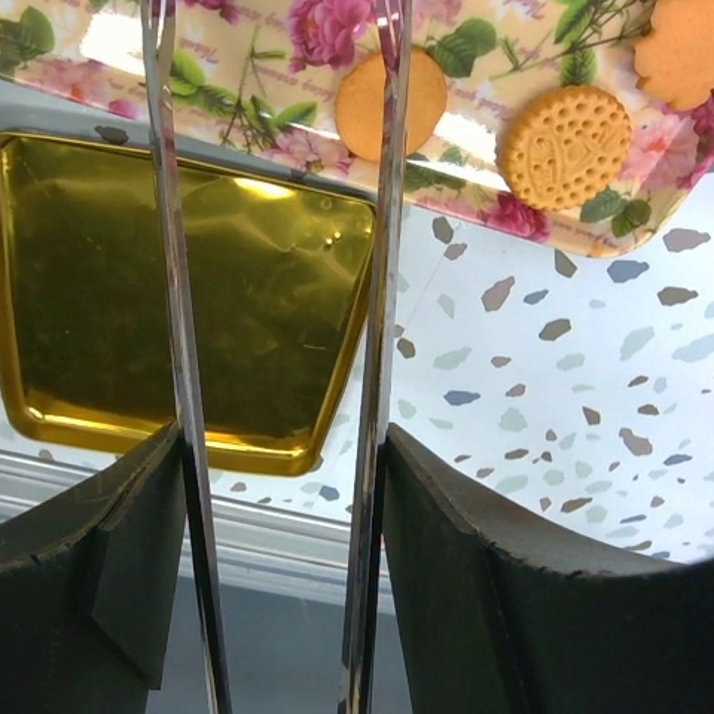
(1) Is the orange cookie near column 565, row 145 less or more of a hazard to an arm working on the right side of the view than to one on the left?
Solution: more
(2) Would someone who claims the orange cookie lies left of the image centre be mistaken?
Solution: yes
